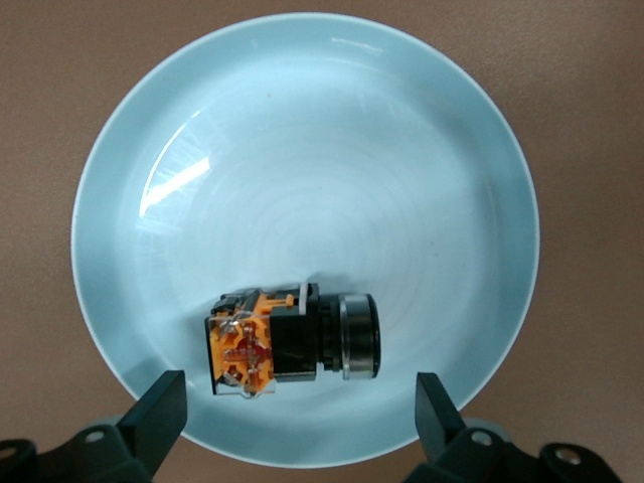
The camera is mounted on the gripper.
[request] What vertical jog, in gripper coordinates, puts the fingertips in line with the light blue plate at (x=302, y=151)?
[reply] up 10.1 cm
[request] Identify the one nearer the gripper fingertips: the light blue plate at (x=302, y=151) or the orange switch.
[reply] the orange switch
